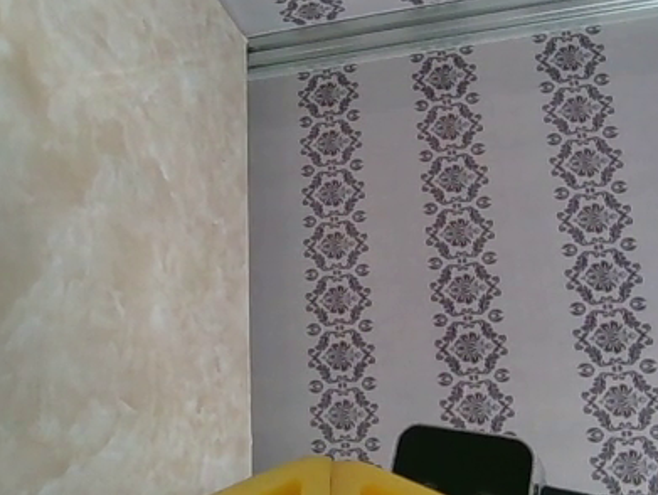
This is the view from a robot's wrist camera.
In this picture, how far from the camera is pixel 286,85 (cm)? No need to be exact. 78
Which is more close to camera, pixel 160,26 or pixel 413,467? pixel 413,467
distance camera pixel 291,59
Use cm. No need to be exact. 77
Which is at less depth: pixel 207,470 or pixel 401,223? pixel 207,470
